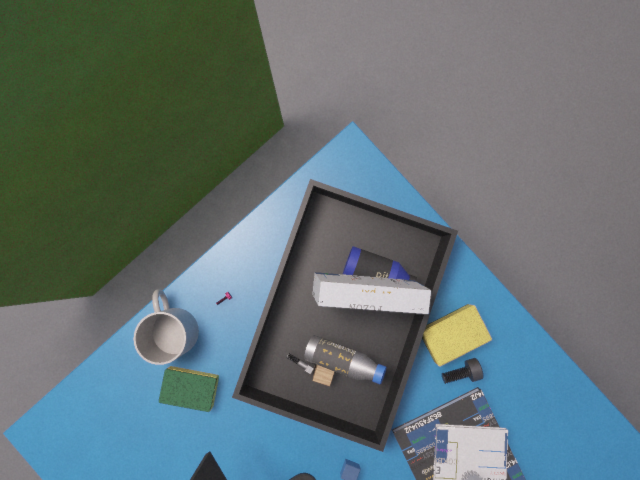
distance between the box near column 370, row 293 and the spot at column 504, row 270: 4 ft.
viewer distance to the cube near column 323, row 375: 3 ft.
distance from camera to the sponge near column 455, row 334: 3 ft.
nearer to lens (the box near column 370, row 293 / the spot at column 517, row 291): The box near column 370, row 293.
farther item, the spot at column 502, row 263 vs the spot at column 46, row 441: The spot at column 502, row 263.
